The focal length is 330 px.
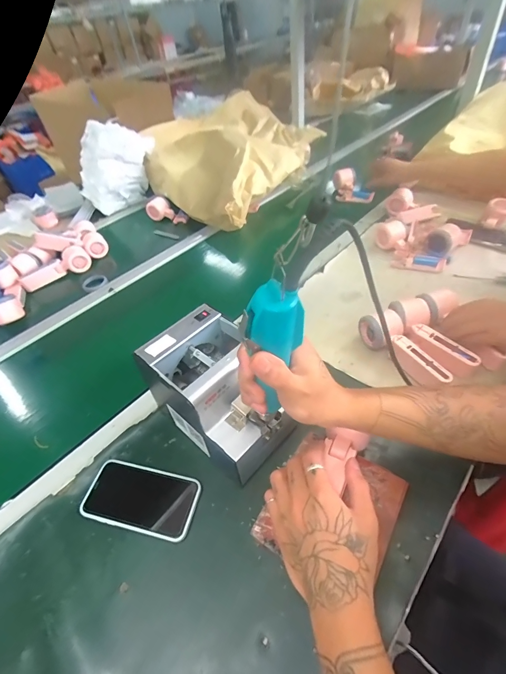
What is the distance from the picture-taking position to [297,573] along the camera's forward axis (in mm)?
316

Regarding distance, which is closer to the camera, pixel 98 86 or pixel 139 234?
pixel 139 234

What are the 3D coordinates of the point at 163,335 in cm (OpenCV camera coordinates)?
(-11.8, -0.2, 43.7)

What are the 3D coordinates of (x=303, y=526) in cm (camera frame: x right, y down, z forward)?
(4.8, 18.2, 31.8)

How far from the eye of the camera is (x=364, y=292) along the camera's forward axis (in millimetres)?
682

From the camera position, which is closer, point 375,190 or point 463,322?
point 463,322

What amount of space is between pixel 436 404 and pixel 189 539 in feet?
1.069

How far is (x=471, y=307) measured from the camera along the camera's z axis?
1.670 ft

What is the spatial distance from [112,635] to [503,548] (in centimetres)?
98.0

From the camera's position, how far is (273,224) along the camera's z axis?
104.9 cm

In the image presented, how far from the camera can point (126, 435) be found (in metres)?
0.498

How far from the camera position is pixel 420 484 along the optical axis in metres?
0.414

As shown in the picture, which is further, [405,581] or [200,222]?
[200,222]

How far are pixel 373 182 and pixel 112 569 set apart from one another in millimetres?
1060

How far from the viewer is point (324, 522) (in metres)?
0.310

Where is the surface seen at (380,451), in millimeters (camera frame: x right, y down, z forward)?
(174, 156, 452)

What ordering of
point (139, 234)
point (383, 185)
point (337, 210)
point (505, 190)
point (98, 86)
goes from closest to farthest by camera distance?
point (505, 190) < point (383, 185) < point (337, 210) < point (139, 234) < point (98, 86)

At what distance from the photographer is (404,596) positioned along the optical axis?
35.4 centimetres

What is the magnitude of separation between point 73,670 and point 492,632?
468mm

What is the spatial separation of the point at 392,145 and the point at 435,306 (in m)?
1.037

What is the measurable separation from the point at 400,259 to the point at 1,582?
86.3 cm

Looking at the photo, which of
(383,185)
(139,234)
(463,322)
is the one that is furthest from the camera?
(139,234)

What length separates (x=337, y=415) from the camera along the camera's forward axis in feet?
1.105
